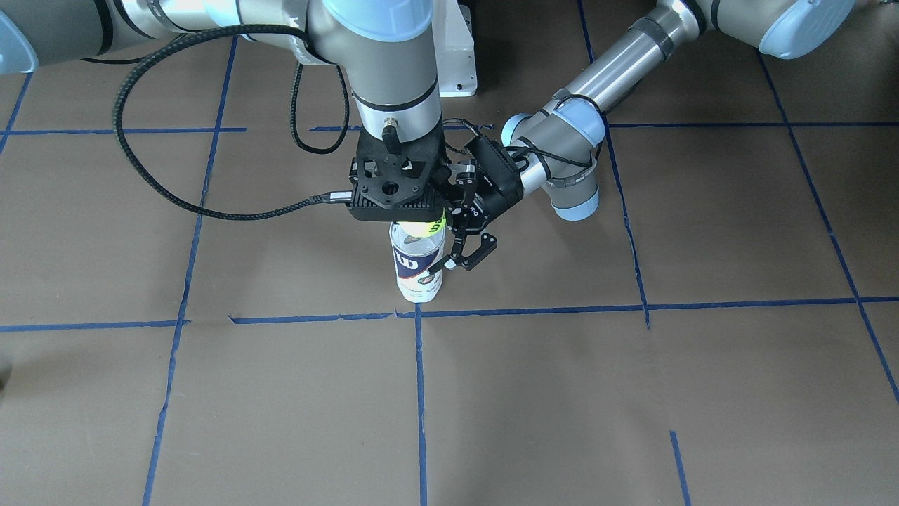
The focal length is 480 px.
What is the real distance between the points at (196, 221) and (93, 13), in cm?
38.1
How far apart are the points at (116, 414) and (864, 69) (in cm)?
167.0
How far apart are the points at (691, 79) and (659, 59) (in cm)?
34.1
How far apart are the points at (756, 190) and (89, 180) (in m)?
1.29
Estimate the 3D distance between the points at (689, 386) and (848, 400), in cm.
26.9
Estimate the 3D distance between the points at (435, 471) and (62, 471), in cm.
55.0
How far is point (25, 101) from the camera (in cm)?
97.0
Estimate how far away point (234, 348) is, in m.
0.80
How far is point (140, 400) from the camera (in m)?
0.76
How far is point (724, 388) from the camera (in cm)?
80.7
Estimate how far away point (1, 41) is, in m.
0.51
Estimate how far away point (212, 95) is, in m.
1.01
